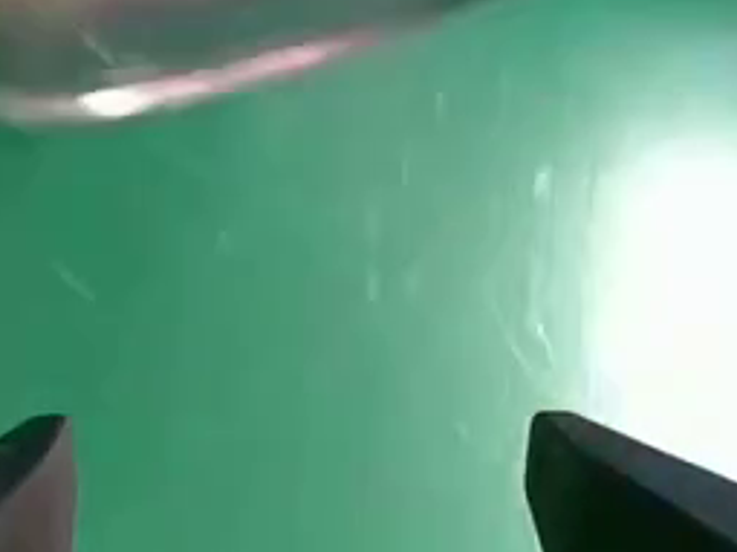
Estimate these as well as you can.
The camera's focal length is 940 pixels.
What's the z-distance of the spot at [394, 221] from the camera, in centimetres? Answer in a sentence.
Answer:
The range from the camera to the spot at [394, 221] is 18.8 cm.
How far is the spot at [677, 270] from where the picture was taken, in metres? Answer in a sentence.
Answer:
The depth of the spot at [677, 270] is 0.234 m.
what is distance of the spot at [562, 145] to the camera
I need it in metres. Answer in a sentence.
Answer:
The spot at [562, 145] has a depth from the camera of 0.216 m.
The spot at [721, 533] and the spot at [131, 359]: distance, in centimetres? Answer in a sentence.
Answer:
As the crow flies, the spot at [721, 533] to the spot at [131, 359] is 10.1 cm.
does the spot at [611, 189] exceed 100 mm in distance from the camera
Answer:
Yes.
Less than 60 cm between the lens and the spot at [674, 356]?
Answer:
Yes.
